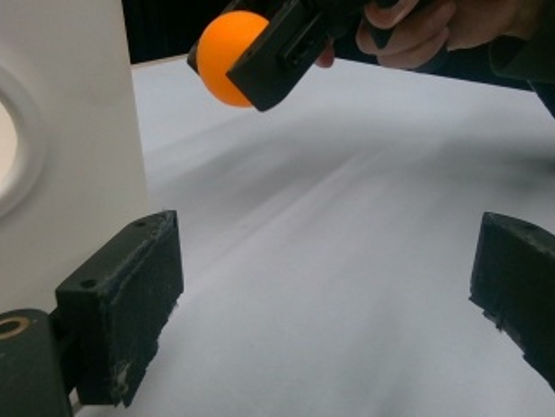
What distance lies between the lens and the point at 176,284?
0.287ft

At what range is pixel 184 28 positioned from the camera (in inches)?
48.55

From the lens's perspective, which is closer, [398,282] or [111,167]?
[111,167]

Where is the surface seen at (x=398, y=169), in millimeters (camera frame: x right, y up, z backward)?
(96, 31, -293)

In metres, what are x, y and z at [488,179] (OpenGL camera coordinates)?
(0.165, 0.022, -0.286)

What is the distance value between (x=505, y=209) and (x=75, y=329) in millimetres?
268

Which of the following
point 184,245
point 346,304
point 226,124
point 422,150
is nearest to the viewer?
point 346,304

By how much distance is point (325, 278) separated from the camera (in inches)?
7.53

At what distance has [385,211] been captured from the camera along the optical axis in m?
0.245

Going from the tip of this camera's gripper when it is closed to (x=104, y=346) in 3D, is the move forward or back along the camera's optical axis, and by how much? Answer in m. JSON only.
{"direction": "back", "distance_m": 0.048}

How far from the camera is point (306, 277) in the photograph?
7.55 inches

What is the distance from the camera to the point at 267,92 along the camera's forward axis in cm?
15.7

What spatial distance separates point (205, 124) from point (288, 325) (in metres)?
0.241

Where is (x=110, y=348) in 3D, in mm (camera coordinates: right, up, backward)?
(-28, -23, -64)

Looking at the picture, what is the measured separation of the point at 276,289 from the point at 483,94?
43.7 cm

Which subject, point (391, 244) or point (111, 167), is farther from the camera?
point (391, 244)

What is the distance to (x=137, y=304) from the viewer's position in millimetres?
72

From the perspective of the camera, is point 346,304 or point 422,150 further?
point 422,150

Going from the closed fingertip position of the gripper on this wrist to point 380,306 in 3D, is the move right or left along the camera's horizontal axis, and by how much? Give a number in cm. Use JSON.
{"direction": "right", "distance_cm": 3.4}

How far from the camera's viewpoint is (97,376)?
6.7 cm

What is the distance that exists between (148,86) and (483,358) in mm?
425

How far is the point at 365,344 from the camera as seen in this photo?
15.8 centimetres

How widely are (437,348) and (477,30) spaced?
18.0 centimetres

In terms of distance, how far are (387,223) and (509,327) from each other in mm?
155

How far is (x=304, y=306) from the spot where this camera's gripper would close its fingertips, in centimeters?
7.4

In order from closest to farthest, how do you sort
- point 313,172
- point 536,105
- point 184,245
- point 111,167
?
point 111,167 → point 184,245 → point 313,172 → point 536,105

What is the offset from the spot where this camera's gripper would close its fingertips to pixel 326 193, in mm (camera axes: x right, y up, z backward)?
(20, 18, -148)
